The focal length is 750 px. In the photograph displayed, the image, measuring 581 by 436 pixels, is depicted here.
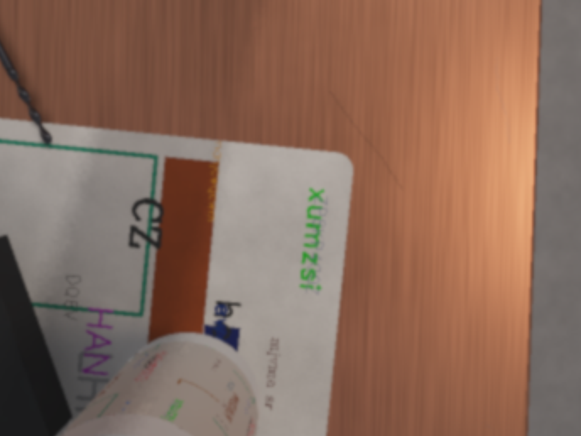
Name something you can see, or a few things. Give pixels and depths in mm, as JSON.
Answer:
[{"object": "bottle", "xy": [137, 430], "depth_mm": 243}]

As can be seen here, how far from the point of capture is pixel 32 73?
1.141 ft

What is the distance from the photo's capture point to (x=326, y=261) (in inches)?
13.71

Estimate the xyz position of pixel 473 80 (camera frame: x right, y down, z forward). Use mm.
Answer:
(85, -64, 336)

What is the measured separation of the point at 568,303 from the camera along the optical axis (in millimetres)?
1136

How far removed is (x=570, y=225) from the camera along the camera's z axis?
112.2 centimetres

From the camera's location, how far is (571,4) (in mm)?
1085

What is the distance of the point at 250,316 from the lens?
35.3 centimetres

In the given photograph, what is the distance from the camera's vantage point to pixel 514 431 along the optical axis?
1.157 ft

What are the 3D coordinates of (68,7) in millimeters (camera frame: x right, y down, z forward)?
(-102, -97, 343)

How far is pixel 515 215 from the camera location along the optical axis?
1.121 feet
